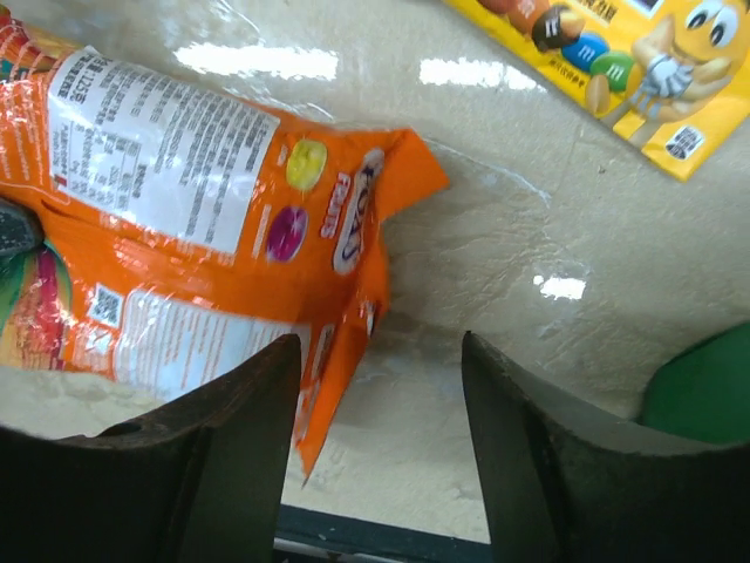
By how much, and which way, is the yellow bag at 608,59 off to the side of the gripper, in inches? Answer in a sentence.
In the left-right direction, the yellow bag at 608,59 is displaced from the claw by 3 inches right.
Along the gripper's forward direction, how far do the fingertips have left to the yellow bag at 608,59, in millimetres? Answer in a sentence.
For the fingertips to be even with the yellow bag at 608,59, the arm must advance 55 millimetres.
